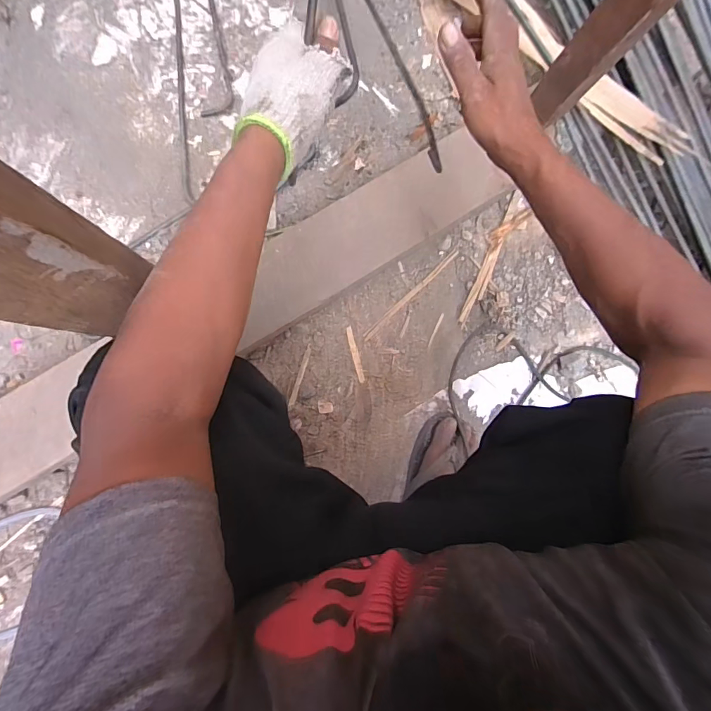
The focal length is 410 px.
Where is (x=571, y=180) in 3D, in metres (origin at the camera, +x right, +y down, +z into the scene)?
(0.188, -0.153, 0.361)

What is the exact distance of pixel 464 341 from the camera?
2.243ft

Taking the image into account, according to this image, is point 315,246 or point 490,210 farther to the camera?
point 490,210

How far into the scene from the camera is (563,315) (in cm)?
70.5

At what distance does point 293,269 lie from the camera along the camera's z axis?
60.0cm

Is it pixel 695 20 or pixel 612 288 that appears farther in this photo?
pixel 695 20

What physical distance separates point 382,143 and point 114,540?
662mm

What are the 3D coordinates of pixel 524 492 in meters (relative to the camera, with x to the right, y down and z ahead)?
(0.143, 0.115, 0.348)

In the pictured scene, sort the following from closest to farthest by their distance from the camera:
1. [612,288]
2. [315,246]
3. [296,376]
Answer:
[612,288]
[315,246]
[296,376]

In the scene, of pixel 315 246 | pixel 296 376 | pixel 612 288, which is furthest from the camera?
pixel 296 376

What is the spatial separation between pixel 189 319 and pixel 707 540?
1.033 ft

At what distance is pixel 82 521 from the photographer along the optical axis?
0.204 m

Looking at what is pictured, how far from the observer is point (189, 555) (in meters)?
0.206

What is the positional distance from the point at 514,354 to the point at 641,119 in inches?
15.11

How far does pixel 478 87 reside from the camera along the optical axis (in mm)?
359

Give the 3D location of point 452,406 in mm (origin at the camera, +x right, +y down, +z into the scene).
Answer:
(155, 82, 662)

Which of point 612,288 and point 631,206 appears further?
point 631,206

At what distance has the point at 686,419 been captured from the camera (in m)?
0.265

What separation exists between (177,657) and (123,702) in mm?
23

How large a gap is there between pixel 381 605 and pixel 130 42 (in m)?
0.827

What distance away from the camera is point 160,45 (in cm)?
64.2

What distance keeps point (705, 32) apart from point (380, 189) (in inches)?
21.88

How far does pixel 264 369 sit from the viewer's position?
2.154 ft
